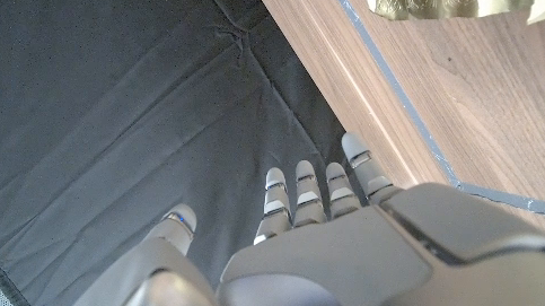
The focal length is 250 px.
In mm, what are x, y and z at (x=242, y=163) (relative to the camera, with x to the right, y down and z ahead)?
(-72, 23, 585)

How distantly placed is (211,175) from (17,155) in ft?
1.40

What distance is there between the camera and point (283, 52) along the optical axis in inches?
23.63

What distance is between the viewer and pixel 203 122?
570 mm

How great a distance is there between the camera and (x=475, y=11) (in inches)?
7.15

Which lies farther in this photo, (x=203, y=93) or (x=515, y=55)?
(x=203, y=93)

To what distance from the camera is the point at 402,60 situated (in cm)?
28.2

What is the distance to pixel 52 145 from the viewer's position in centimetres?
54.4

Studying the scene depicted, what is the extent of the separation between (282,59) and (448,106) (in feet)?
1.33

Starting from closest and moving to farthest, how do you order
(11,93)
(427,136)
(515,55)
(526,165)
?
1. (515,55)
2. (526,165)
3. (427,136)
4. (11,93)

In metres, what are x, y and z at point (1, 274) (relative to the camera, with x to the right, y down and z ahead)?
(-0.611, 0.253, 0.544)

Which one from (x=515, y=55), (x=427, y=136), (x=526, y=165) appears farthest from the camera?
(x=427, y=136)

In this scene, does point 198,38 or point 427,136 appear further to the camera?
point 198,38

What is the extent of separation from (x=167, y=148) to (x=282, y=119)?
0.27 m

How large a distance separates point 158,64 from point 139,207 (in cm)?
29.5

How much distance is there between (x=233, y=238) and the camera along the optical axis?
1.904 ft

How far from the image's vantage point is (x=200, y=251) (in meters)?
0.57

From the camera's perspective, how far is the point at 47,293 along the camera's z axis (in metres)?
0.55

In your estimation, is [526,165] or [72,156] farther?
[72,156]

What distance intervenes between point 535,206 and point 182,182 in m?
0.56

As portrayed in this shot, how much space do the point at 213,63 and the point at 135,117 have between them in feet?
0.67

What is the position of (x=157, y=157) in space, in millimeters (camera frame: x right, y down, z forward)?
(-260, 10, 559)

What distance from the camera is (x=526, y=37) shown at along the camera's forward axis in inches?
6.65
